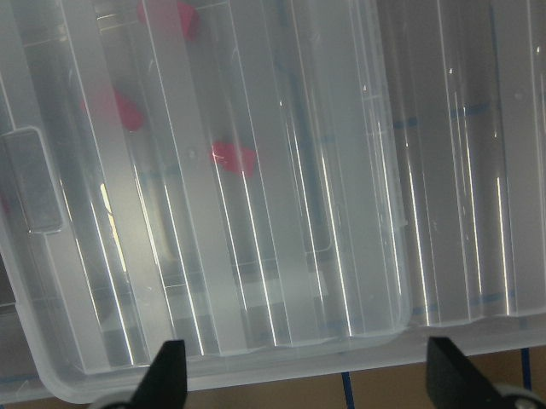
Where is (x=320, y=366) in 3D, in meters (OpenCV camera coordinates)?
(0.038, 0.147, 0.352)

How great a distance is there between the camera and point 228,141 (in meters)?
0.39

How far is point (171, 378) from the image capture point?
0.13 metres

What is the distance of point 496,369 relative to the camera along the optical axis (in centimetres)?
52.1

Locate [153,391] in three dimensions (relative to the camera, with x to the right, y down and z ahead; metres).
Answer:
(-0.035, 0.054, 0.111)

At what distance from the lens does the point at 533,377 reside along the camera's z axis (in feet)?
1.71

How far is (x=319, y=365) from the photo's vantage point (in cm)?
35.3

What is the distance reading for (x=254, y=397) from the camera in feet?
1.76

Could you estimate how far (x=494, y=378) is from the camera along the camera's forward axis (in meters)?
0.52

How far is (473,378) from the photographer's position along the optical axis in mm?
114

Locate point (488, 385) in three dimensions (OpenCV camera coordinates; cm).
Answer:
(6.0, 5.2, 11.2)

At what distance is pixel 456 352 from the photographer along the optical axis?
13.2 cm
